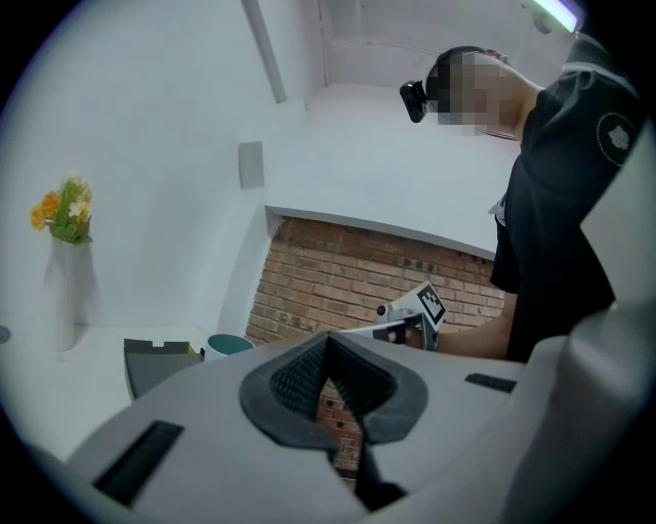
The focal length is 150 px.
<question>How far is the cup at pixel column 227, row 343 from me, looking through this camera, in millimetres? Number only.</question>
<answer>219</answer>
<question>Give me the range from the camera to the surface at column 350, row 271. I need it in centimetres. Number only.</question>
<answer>73.3</answer>
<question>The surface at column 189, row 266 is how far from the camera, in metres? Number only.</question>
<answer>0.501</answer>
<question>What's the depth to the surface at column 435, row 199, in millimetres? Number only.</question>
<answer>630</answer>
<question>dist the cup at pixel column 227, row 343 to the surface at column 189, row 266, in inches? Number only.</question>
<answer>19.4</answer>
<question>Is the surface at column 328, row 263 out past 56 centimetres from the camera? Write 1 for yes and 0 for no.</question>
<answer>1</answer>
